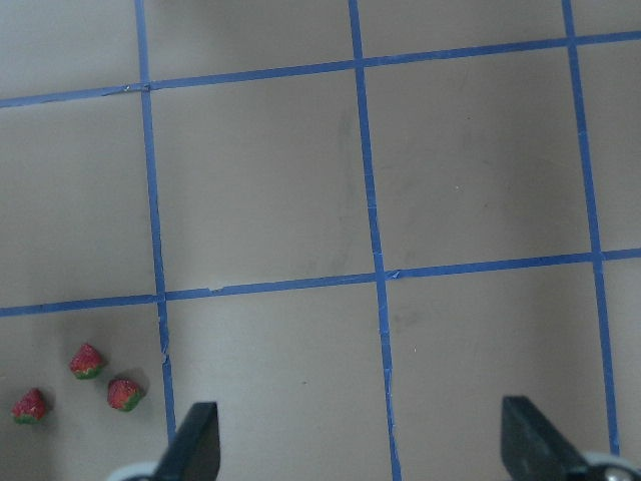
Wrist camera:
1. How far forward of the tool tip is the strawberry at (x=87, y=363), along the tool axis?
~31.7 centimetres
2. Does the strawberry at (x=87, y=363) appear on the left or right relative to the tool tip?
left
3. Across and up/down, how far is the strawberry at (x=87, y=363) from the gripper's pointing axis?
left: 26.2 centimetres; down: 10.4 centimetres
